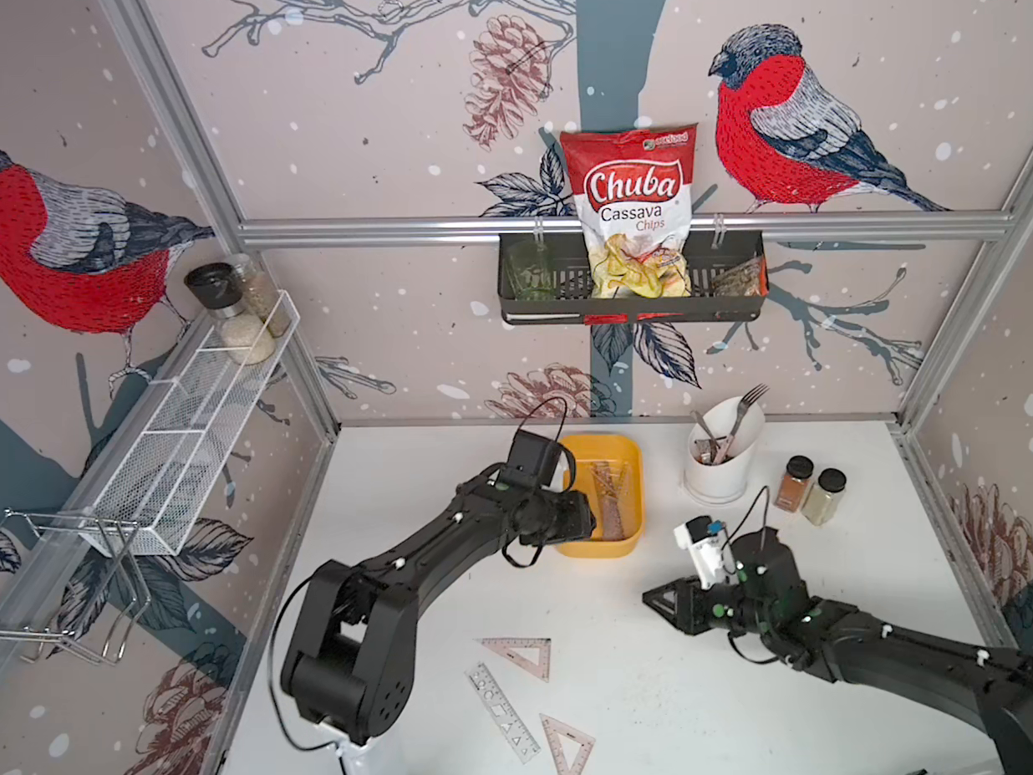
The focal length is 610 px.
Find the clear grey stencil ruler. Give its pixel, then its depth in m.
(611, 735), 0.846 m
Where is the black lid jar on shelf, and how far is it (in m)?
(219, 286), 0.788 m
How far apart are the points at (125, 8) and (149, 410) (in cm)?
47.1
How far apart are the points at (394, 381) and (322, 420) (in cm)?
17.1
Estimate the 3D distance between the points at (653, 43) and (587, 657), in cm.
85.1
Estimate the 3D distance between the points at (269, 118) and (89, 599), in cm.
66.4
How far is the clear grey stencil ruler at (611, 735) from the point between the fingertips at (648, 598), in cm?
19.7
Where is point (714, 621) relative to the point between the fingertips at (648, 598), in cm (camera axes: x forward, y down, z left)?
-9.3, 1.0, -7.4
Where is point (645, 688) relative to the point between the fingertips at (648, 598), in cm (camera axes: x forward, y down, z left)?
3.3, 13.9, 0.0
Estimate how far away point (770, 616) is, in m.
0.679
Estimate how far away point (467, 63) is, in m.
0.805
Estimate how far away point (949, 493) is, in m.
1.148
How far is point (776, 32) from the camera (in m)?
0.785
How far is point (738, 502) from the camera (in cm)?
109.4
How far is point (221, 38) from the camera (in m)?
0.778
